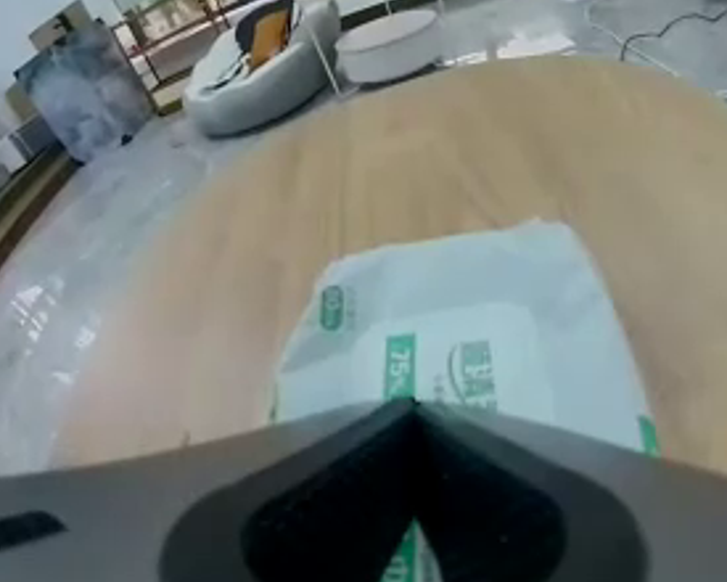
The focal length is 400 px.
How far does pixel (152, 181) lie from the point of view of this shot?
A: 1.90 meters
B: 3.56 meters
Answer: A
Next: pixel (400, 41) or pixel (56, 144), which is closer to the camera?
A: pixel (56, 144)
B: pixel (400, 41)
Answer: B
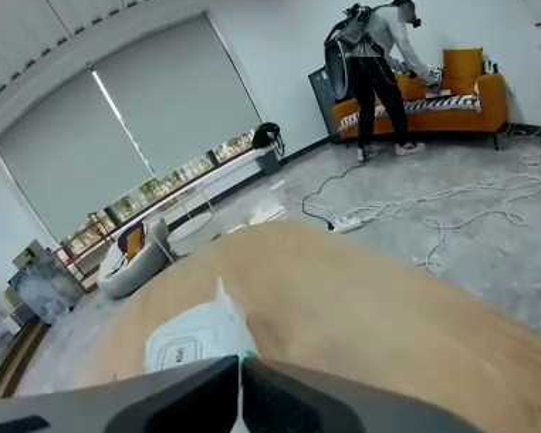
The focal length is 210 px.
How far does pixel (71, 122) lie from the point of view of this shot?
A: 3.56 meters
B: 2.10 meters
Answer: B
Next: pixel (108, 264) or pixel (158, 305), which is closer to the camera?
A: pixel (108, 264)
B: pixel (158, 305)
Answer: B
